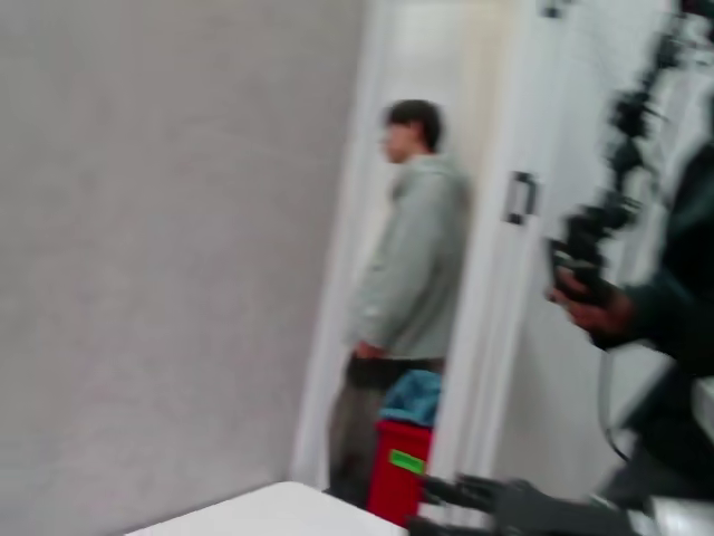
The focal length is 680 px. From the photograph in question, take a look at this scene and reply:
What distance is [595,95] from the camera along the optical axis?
6.564 feet

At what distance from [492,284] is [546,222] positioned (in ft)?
0.79

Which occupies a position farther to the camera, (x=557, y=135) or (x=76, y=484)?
(x=557, y=135)

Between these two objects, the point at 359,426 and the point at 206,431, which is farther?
the point at 359,426

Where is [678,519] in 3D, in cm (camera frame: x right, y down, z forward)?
(20.4, 15.4, 42.4)

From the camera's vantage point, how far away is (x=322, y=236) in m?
0.94

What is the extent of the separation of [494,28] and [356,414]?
1.57m

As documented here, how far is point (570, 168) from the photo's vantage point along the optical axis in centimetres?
200.6

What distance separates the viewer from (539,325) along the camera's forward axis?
79.39 inches

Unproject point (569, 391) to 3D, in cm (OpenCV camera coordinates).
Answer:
(63.8, 35.0, 198.6)

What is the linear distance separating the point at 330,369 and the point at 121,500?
1.256 ft

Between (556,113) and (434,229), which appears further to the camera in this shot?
(434,229)

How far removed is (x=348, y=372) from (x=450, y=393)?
676 mm

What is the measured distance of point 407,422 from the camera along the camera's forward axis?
2262 millimetres

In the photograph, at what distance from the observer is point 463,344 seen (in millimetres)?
2038

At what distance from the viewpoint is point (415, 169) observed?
262.9 cm

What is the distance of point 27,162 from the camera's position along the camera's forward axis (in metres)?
0.53
